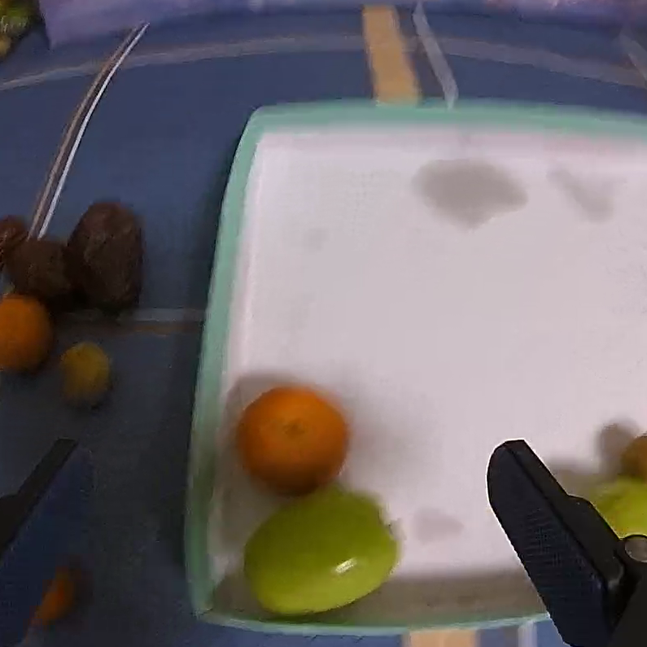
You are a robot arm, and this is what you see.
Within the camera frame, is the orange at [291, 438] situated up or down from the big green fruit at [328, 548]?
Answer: up
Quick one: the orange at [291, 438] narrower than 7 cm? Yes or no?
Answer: yes
